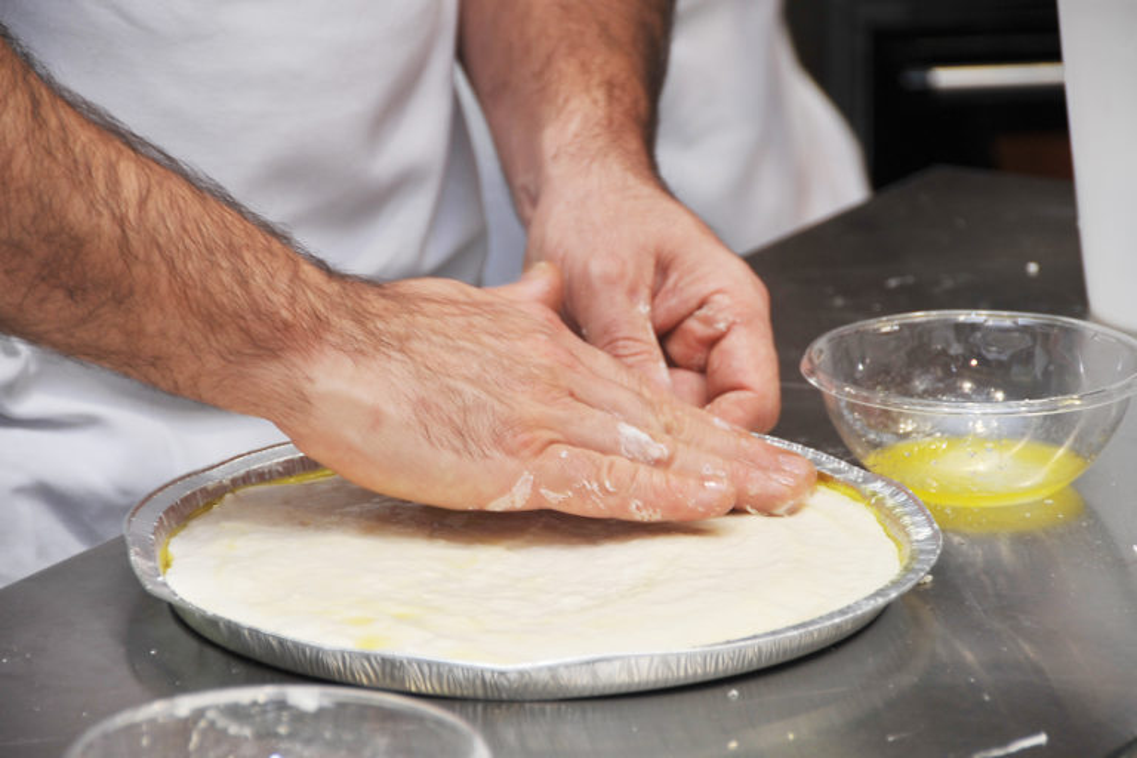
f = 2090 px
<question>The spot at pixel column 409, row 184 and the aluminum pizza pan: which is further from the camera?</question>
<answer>The spot at pixel column 409, row 184 is further away.</answer>
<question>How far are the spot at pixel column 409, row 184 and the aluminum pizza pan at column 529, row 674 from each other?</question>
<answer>48.2 centimetres or so.</answer>
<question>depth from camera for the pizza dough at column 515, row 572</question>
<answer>The depth is 80.5 centimetres.</answer>
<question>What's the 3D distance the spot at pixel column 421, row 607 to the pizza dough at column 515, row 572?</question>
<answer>Around 5.0 centimetres.</answer>
